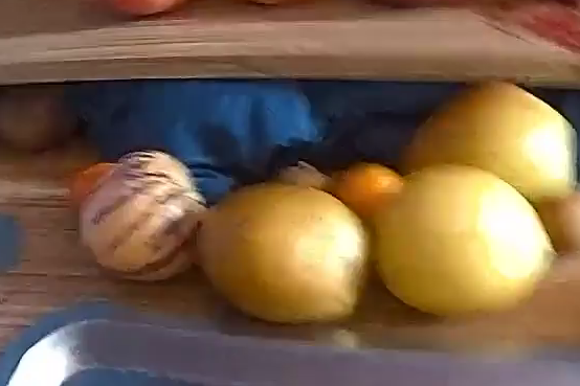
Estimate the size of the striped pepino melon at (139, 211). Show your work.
Physical size ~ 5.5 cm
Edge pixels: (122, 157), (161, 280)
Size in pixels = sqrt((161 - 122)**2 + (280 - 157)**2) = 129 px
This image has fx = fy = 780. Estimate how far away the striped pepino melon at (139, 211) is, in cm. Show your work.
Distance from the camera = focal length * physical size / size in pixels = 780 * 5.5 / 129 = 33.3 cm
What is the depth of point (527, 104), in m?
0.328
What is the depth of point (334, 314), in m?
0.285
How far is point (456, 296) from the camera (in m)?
0.287
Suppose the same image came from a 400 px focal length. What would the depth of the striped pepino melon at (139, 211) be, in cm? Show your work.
Distance from the camera = focal length * physical size / size in pixels = 400 * 5.5 / 129 = 17.1 cm
